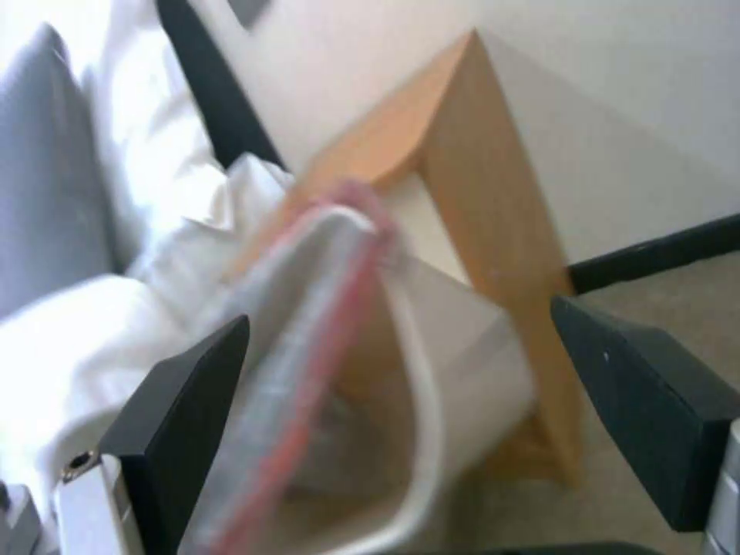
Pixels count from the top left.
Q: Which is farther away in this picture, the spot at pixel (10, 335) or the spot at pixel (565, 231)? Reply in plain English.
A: The spot at pixel (565, 231) lies farther out.
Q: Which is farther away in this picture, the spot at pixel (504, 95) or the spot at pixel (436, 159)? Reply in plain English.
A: The spot at pixel (504, 95) lies farther out.
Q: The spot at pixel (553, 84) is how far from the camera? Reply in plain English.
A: It's 58.7 cm away.
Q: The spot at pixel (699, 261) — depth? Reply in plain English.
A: Its depth is about 62.3 cm.
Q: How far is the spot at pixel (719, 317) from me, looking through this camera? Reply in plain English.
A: Depth: 55.7 cm.
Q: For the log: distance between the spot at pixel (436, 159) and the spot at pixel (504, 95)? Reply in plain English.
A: I'd say 31.0 cm.
